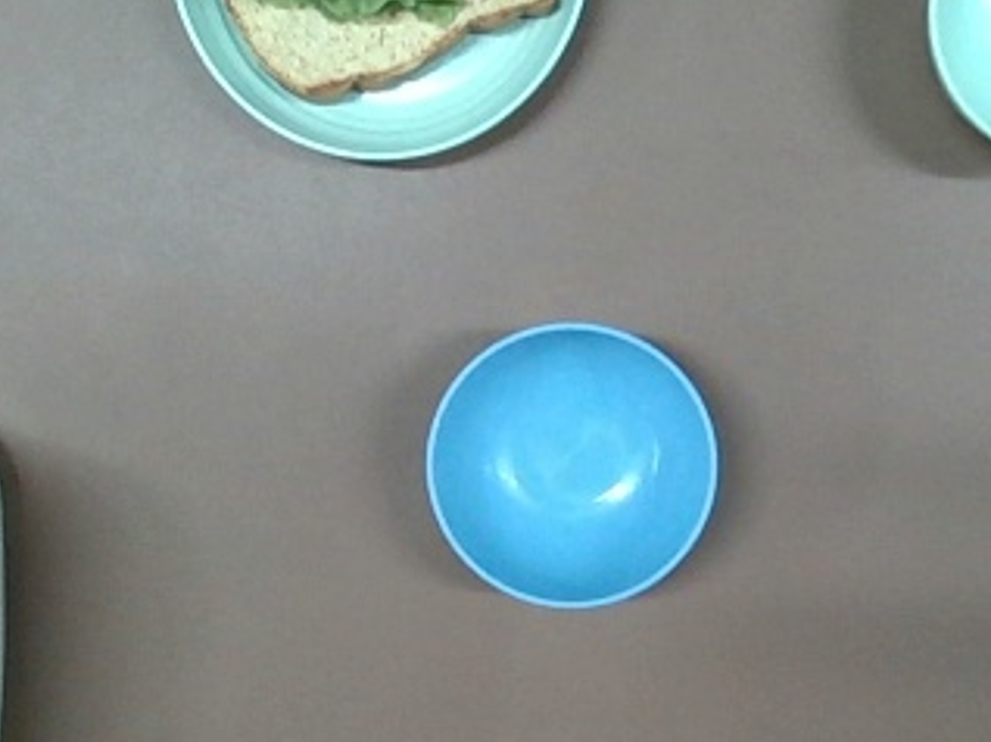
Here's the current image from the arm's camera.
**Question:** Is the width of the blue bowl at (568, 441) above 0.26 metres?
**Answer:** Nope.

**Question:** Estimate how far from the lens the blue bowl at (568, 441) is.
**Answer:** ~60.7 centimetres.

